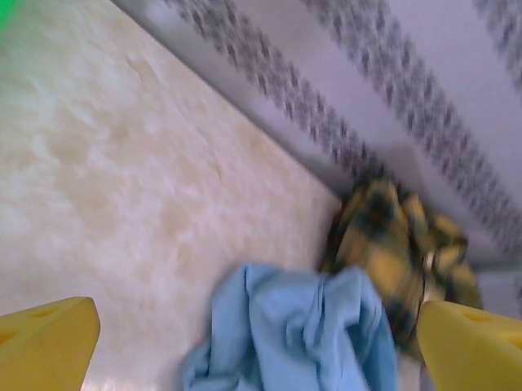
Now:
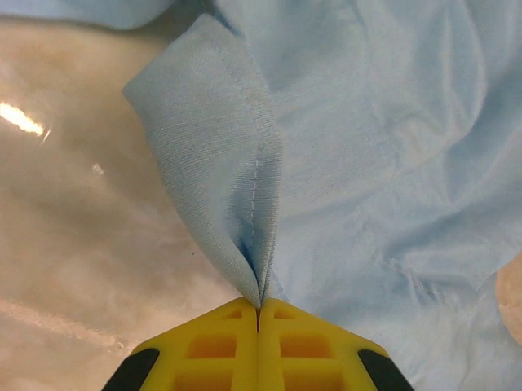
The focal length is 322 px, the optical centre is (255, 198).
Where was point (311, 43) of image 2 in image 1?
out of view
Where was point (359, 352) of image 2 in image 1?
on the gripper
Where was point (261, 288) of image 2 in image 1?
moved
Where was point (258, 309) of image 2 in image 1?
on the gripper
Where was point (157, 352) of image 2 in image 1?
on the gripper
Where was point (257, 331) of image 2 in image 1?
on the gripper
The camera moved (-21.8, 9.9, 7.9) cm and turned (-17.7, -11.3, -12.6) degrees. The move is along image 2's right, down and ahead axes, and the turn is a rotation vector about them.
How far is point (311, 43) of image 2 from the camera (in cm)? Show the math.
Match in image 1: out of view, so can't triangulate
Depth by eye ~ 19.5 cm
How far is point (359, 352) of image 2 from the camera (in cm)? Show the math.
Match in image 1: it moves with the camera, so can't triangulate
Depth by eye ~ 6.3 cm
